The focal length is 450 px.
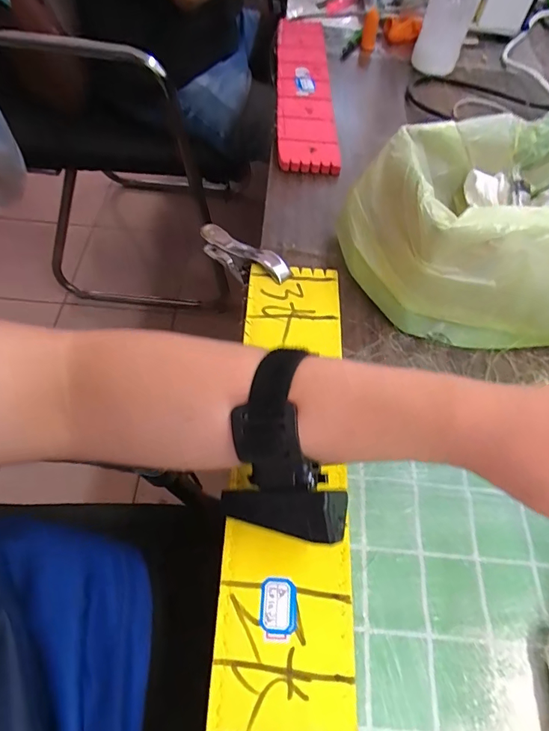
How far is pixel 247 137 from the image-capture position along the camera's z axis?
836 mm

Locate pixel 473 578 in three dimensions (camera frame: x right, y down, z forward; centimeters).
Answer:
(13.1, 14.0, 29.2)

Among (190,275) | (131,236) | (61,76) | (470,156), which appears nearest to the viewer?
(470,156)

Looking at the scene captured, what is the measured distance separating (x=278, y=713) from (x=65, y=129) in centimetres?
95.5

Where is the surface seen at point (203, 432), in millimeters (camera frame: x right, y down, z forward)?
(-40, 37, 249)

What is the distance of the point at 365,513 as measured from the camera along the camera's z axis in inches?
12.09

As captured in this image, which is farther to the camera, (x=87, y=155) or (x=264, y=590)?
(x=87, y=155)

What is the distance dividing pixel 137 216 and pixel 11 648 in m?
1.36

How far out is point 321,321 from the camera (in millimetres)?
380

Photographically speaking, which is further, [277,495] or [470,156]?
[470,156]

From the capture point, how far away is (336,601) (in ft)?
0.88

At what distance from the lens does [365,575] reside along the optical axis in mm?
287

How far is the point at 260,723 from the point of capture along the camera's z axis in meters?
0.24

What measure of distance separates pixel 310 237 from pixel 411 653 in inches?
14.12

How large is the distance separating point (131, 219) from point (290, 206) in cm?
111.1

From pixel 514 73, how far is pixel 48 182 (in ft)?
3.71

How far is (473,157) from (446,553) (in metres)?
0.32

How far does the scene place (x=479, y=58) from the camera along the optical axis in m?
0.68

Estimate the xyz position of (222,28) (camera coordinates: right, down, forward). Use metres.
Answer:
(-0.099, -0.642, 0.847)

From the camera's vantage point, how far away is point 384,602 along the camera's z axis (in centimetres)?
28.1

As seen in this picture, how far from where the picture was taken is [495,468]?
193 mm

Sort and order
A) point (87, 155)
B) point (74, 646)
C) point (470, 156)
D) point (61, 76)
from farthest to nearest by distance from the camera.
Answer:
point (87, 155) > point (61, 76) > point (470, 156) > point (74, 646)

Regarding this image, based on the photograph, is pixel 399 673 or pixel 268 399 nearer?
pixel 268 399
